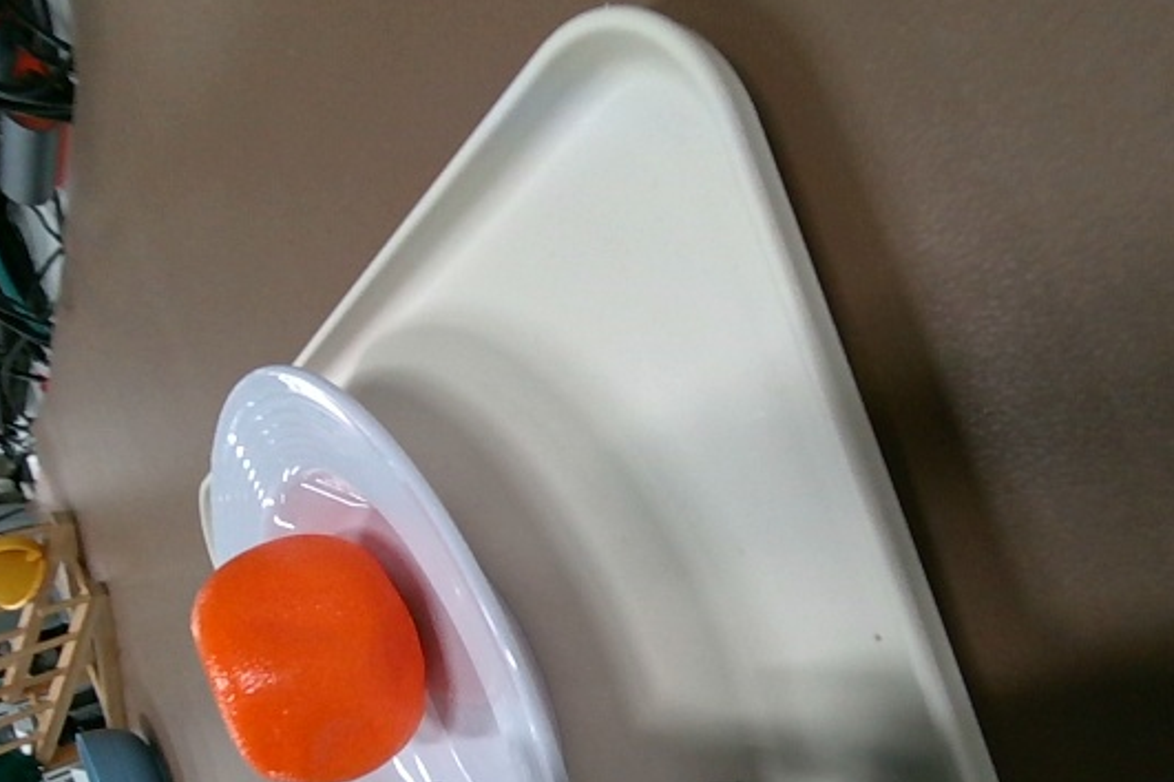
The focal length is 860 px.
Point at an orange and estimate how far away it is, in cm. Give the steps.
Position in the image: (304, 628)
Edges: (269, 541), (358, 775)
Size in pixels = sqrt((358 - 269)^2 + (775 - 541)^2) = 250 px
True size: about 6.8 cm
Depth = focal length * true size / size in pixels = 860 * 6.8 / 250 = 23.4 cm
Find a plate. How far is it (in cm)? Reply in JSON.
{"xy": [304, 462], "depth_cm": 24.0}
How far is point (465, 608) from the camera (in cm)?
17.4
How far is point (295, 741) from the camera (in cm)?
22.0
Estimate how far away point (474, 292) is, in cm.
20.7
